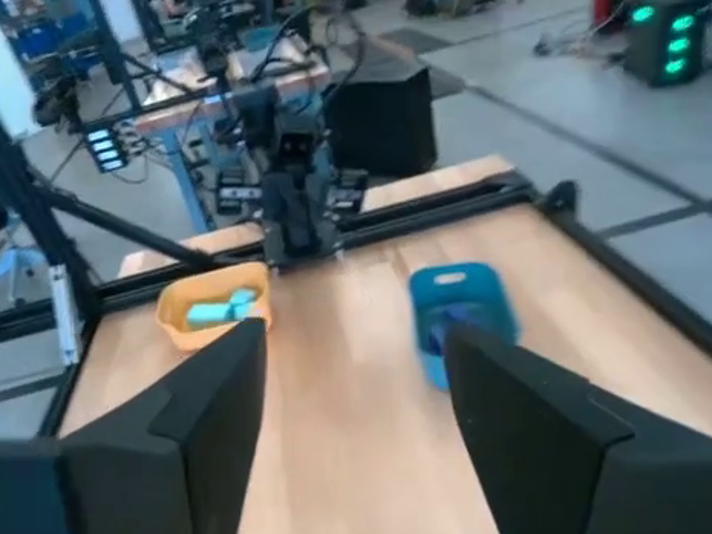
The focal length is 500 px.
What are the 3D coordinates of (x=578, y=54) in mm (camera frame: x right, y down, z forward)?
(1738, -1680, 4075)

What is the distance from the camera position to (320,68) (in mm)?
1922

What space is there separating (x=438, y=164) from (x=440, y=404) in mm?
2553

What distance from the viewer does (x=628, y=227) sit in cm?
214.5

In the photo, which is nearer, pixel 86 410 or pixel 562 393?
pixel 562 393

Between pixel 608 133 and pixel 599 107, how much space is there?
0.417 meters

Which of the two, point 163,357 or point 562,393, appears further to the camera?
point 163,357

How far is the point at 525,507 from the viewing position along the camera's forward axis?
3.10 inches

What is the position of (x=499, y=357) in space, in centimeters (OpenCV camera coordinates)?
(2.5, 1.6, 8.9)

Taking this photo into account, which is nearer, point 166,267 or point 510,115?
point 166,267

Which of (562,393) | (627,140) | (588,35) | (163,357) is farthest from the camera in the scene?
(588,35)

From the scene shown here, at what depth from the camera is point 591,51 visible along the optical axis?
4.045 m

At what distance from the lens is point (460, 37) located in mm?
5217

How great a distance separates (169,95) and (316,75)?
61.3 centimetres

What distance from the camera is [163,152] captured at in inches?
75.27

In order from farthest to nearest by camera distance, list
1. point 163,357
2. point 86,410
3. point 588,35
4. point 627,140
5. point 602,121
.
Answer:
point 588,35 → point 602,121 → point 627,140 → point 163,357 → point 86,410

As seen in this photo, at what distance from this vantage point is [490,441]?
0.089 m

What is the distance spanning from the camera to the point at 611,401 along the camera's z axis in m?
0.075

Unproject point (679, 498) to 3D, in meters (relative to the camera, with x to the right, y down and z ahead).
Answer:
(0.032, 0.023, 0.053)

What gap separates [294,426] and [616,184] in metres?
2.357

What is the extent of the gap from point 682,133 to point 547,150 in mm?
650

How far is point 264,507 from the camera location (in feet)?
1.501

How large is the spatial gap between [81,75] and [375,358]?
1.977 m
